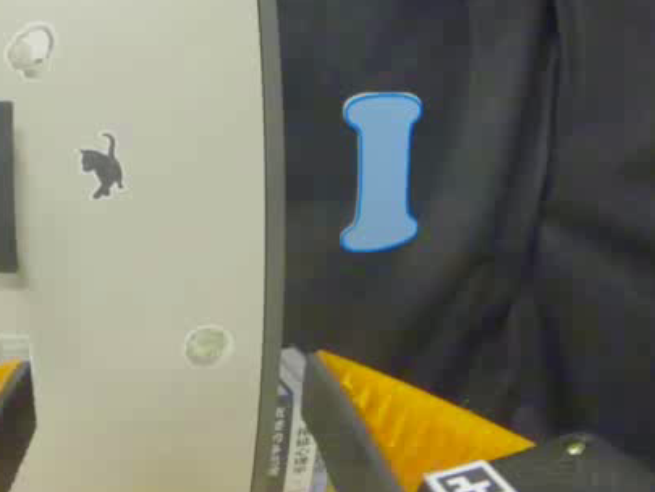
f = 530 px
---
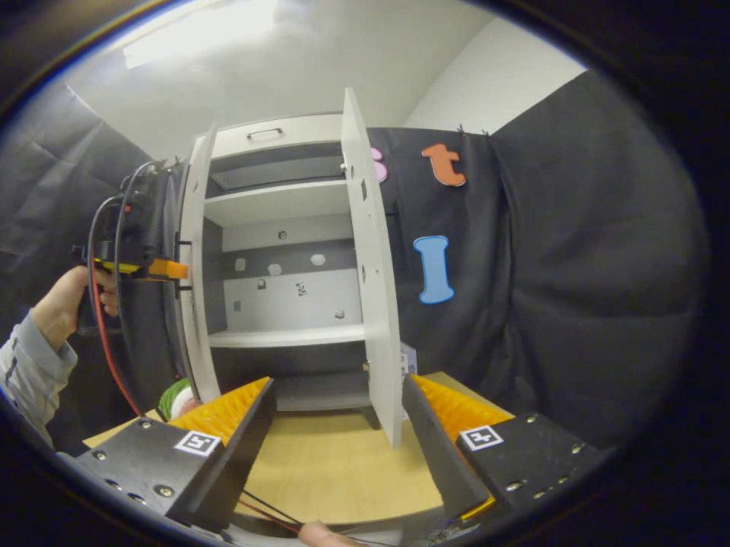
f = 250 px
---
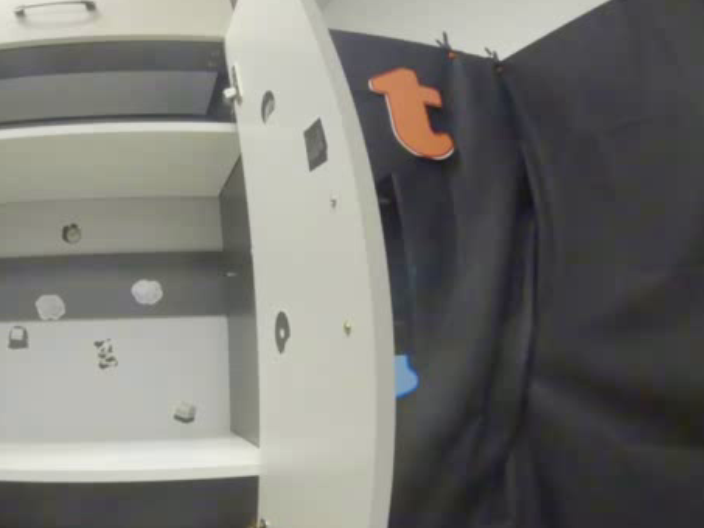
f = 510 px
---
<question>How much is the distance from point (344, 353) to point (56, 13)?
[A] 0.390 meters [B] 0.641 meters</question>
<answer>[B] 0.641 meters</answer>
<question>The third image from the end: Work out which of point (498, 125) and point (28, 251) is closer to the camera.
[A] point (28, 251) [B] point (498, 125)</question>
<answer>[A] point (28, 251)</answer>
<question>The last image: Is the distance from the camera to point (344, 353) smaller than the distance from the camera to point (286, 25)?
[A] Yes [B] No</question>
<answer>[A] Yes</answer>
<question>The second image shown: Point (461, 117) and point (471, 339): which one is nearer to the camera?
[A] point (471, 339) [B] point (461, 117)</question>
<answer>[A] point (471, 339)</answer>
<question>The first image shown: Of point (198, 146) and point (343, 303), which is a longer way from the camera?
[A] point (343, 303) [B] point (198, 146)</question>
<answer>[A] point (343, 303)</answer>
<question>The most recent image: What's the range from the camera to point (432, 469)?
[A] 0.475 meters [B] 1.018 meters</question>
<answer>[B] 1.018 meters</answer>
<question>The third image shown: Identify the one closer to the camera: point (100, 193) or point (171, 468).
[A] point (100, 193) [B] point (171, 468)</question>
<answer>[B] point (171, 468)</answer>
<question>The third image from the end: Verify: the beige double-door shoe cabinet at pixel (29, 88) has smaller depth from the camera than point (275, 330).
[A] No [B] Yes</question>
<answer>[B] Yes</answer>
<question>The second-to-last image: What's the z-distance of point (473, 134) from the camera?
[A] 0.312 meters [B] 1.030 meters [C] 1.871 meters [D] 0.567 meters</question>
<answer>[B] 1.030 meters</answer>
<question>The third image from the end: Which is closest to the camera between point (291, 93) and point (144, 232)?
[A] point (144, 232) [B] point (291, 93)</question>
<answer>[A] point (144, 232)</answer>
